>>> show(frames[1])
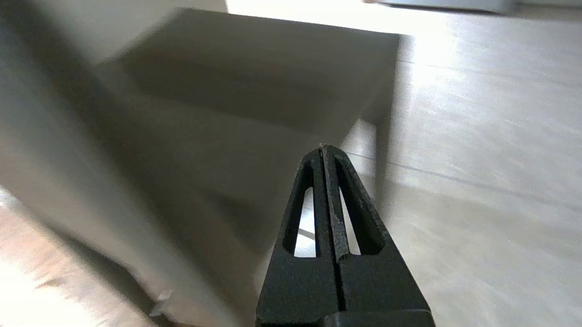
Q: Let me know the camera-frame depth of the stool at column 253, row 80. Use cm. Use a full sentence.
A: The camera is 38.9 centimeters from the stool at column 253, row 80.
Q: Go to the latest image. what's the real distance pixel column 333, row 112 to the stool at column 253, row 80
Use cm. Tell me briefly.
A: About 10.7 centimeters, straight-line.
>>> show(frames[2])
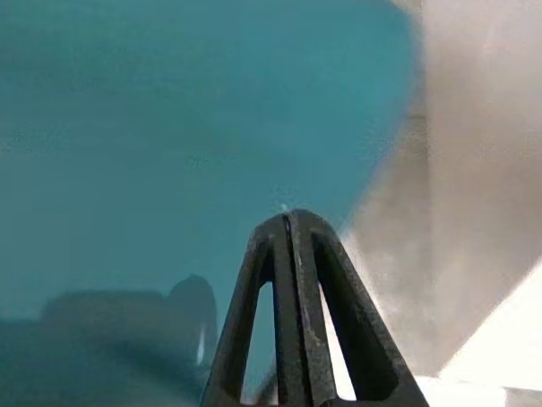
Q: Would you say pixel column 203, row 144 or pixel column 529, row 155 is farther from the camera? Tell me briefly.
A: Pixel column 529, row 155 is further away.
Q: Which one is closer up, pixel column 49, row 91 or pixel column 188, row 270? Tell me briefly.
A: That would be pixel column 188, row 270.
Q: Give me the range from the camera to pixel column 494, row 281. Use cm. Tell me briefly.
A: Pixel column 494, row 281 sits about 67.1 centimeters away.
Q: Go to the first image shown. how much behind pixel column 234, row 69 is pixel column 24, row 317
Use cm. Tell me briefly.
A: 43.0 centimeters, approximately.
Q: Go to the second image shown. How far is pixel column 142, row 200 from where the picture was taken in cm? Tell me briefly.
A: Its depth is about 23.7 centimeters.
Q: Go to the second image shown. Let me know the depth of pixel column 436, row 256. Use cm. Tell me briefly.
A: I'd say 95.7 centimeters.
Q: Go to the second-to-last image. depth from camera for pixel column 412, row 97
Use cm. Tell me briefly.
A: 130.5 centimeters from the camera.
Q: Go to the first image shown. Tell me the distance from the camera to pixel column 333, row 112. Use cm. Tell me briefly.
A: The camera is 34.6 centimeters from pixel column 333, row 112.
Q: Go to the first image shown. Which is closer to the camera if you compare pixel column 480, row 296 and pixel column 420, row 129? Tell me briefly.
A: Going with pixel column 480, row 296.
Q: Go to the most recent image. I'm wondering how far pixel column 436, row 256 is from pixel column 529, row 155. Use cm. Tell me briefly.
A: Around 35.2 centimeters, point to point.
